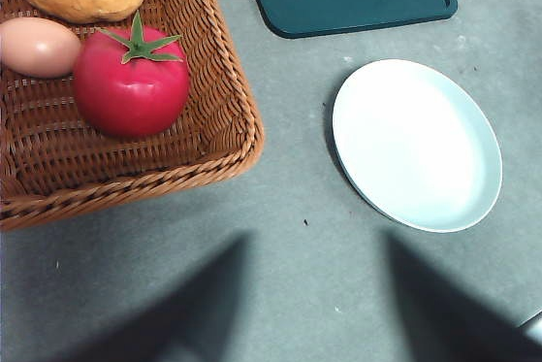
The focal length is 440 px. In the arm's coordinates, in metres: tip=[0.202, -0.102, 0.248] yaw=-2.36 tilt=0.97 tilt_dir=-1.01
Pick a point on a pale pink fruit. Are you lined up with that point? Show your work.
Pale pink fruit: pixel (36, 48)
Going straight down, the gripper lands at: (222, 351)
Offset right in the picture ~ -0.158 m
Offset up in the picture ~ 0.180 m
Picture right, in the arm's axes = (cos(yaw), sin(yaw)) = (cos(-2.36), sin(-2.36)) = (-0.710, -0.704)
Picture up, in the arm's axes = (-sin(yaw), cos(yaw)) = (0.704, -0.710)
Move = offset right * picture right + offset up * picture up = -0.158 * (-0.710, -0.704) + 0.180 * (0.704, -0.710) = (0.239, -0.017) m
Target = tip + move = (0.202, -0.102) + (0.239, -0.017) = (0.441, -0.119) m
Distance to move = sqrt(0.239**2 + (-0.017)**2) = 0.240 m
Lined up (within 0.02 m)? 0.240 >= 0.02, so no
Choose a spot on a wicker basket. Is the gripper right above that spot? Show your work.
Wicker basket: pixel (218, 110)
Going straight down, the gripper lands at: (222, 351)
Offset right in the picture ~ -0.027 m
Offset up in the picture ~ 0.164 m
Picture right, in the arm's axes = (cos(yaw), sin(yaw)) = (cos(-2.36), sin(-2.36)) = (-0.710, -0.704)
Picture up, in the arm's axes = (-sin(yaw), cos(yaw)) = (0.704, -0.710)
Move = offset right * picture right + offset up * picture up = -0.027 * (-0.710, -0.704) + 0.164 * (0.704, -0.710) = (0.135, -0.097) m
Target = tip + move = (0.202, -0.102) + (0.135, -0.097) = (0.337, -0.199) m
Distance to move = sqrt(0.135**2 + (-0.097)**2) = 0.166 m
Lined up (within 0.02 m)? 0.166 >= 0.02, so no
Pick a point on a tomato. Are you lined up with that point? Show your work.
Tomato: pixel (131, 82)
Going straight down, the gripper lands at: (222, 351)
Offset right in the picture ~ -0.086 m
Offset up in the picture ~ 0.143 m
Picture right, in the arm's axes = (cos(yaw), sin(yaw)) = (cos(-2.36), sin(-2.36)) = (-0.710, -0.704)
Picture up, in the arm's axes = (-sin(yaw), cos(yaw)) = (0.704, -0.710)
Move = offset right * picture right + offset up * picture up = -0.086 * (-0.710, -0.704) + 0.143 * (0.704, -0.710) = (0.162, -0.041) m
Target = tip + move = (0.202, -0.102) + (0.162, -0.041) = (0.364, -0.143) m
Distance to move = sqrt(0.162**2 + (-0.041)**2) = 0.167 m
Lined up (within 0.02 m)? 0.167 >= 0.02, so no
